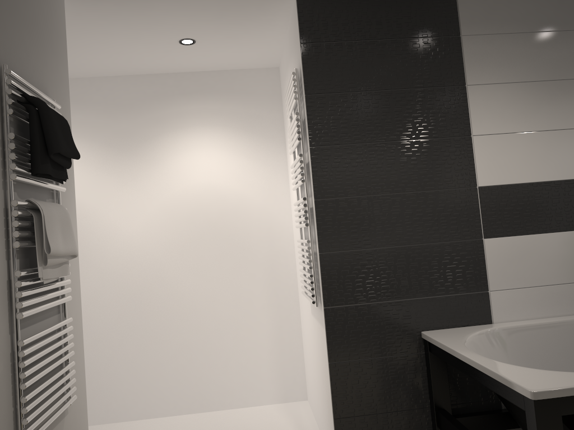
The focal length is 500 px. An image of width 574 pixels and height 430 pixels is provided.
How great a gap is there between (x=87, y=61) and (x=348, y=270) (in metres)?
2.30

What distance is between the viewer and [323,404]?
9.37 feet

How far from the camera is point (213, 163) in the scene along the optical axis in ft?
12.3

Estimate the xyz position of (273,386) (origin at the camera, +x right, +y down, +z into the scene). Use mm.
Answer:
(-101, 1386, 3670)

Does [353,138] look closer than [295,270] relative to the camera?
Yes

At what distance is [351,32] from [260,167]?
140 centimetres

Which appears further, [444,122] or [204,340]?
[204,340]

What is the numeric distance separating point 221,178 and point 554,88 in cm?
226

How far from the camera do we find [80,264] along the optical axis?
3.61 meters

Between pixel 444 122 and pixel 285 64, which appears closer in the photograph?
pixel 444 122

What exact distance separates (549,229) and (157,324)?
266 cm

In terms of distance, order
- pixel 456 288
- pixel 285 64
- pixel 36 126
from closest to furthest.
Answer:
pixel 36 126, pixel 456 288, pixel 285 64

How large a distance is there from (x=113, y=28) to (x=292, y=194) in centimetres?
159

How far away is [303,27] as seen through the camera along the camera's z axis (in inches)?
105

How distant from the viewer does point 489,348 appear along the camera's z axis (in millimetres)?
2462

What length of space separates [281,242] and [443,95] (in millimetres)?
1643

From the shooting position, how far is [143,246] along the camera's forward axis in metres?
3.66

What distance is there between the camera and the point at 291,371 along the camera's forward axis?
145 inches

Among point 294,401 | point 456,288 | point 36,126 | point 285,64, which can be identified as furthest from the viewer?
point 294,401

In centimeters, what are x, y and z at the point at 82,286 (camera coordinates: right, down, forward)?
(-148, 64, 360)

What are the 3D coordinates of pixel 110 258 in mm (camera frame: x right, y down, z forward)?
(-1290, 437, 3634)

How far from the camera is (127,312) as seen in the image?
3.62 m

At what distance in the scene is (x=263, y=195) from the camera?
3.77m
